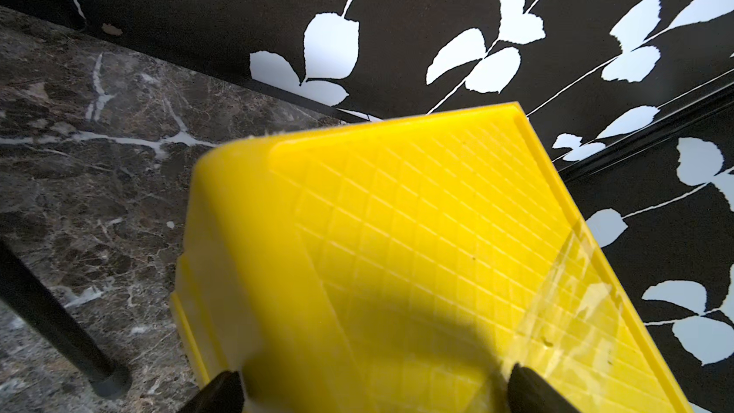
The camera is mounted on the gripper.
Question: Is the separation between the yellow box at (x=390, y=262) and the tool tip below 2.4 centimetres?
a: Yes
b: No
Answer: b

